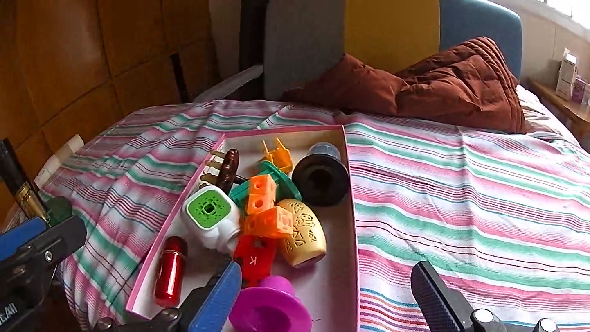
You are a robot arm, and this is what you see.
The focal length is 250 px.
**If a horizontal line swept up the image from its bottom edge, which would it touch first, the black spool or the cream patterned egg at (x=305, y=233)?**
the cream patterned egg

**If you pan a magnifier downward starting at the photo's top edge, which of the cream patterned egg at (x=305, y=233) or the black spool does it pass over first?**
the black spool

